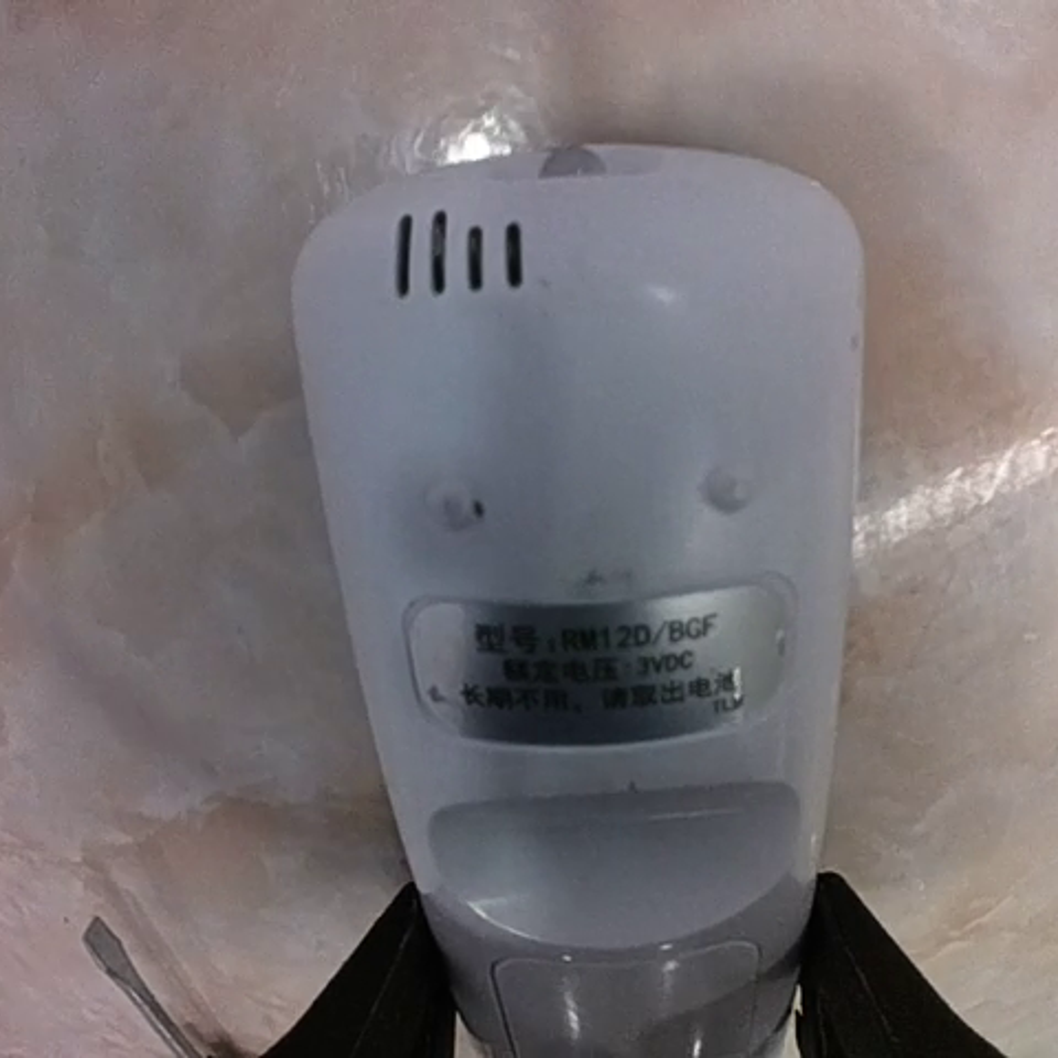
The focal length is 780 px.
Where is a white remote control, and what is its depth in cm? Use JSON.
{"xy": [574, 552], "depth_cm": 5.5}
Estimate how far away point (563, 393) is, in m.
0.052
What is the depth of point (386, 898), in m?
0.101
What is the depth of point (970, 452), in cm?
7.5
